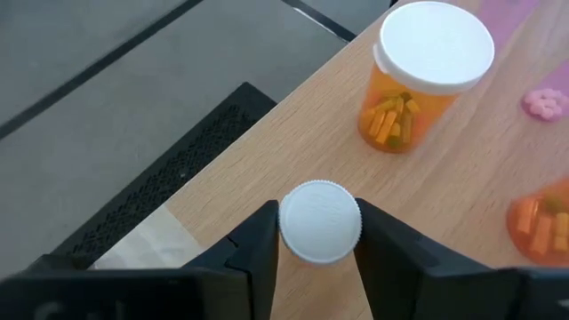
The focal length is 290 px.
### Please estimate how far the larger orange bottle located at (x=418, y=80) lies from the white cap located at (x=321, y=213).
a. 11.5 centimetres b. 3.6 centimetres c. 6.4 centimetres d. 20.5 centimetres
c. 6.4 centimetres

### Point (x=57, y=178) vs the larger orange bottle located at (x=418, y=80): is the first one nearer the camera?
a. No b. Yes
a. No

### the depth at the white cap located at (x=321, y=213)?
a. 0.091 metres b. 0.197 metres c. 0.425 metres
a. 0.091 metres

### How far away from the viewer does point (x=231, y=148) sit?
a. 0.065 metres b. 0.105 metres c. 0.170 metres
c. 0.170 metres

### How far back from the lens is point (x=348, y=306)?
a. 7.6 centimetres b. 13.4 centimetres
b. 13.4 centimetres

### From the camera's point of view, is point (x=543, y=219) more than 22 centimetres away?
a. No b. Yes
a. No

